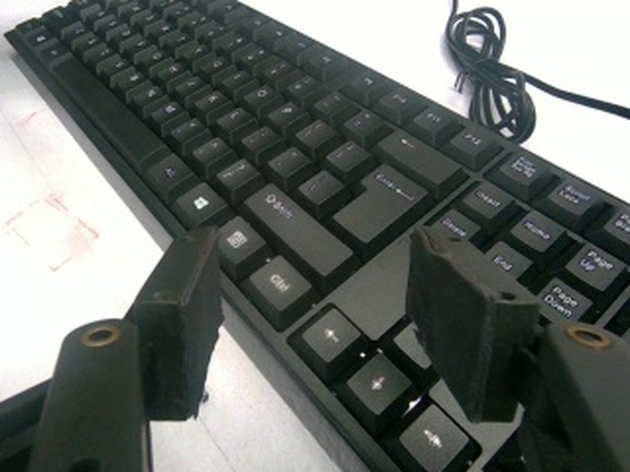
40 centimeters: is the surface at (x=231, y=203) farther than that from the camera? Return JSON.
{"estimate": false}
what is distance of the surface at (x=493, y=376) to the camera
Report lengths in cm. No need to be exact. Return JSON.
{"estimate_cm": 7}
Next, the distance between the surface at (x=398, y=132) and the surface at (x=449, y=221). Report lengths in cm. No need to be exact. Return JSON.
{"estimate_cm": 5}
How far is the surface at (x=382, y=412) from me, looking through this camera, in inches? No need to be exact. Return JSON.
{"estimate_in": 5}
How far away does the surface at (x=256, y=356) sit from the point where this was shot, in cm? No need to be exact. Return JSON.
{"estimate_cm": 14}
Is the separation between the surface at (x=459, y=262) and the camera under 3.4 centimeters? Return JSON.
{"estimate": false}
